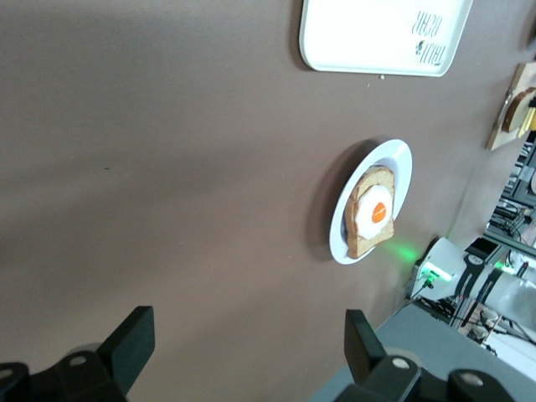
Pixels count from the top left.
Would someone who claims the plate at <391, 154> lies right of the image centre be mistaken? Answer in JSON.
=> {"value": "no"}
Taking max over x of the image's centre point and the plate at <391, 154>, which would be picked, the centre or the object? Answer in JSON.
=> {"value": "the object"}
